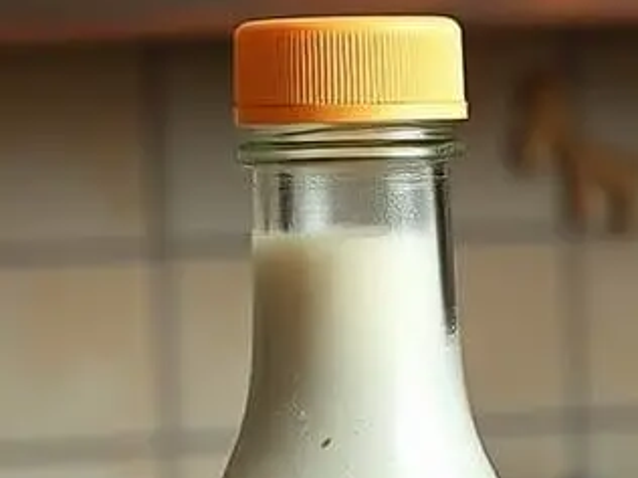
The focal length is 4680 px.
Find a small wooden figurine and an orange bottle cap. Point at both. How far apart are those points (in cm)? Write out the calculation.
Small wooden figurine: at (578, 158), depth: about 137.6 cm
Orange bottle cap: at (348, 71), depth: about 77.2 cm
Difference across the image: about 9.4 cm
Depth difference = 137.6 - 77.2 = 60.4 cm
Total distance = sqrt(difference across the image^2 + depth difference^2) = sqrt(9.4^2 + 60.4^2) = 61.1 cm
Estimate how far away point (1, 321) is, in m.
1.351
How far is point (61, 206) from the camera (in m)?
1.347
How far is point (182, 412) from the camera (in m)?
1.375
